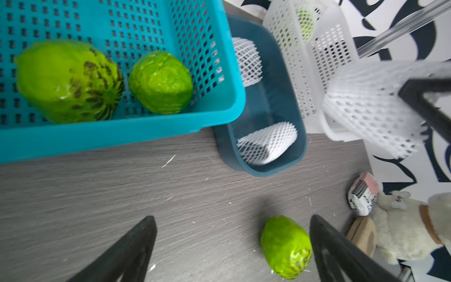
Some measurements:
Prompt: To get the tool pointing straight at the teal basket @ 127,27, which way do I go and by how much? Use cm. Digits only. Positive means left and up.
Response: [15, 12]

Prompt: how far do the fingers have to go forward to get to the dark blue tray @ 271,105
Use cm. Digits only.
Response: 26

Prompt: Along the approach vector, what's the offset from the TCP to the teal basket @ 127,27? Use cm. Digits only.
Response: 21

Prompt: How far should the hand move laterally to line up with the dark blue tray @ 271,105? Use cm. Digits only. Count left as positive.
Response: -9

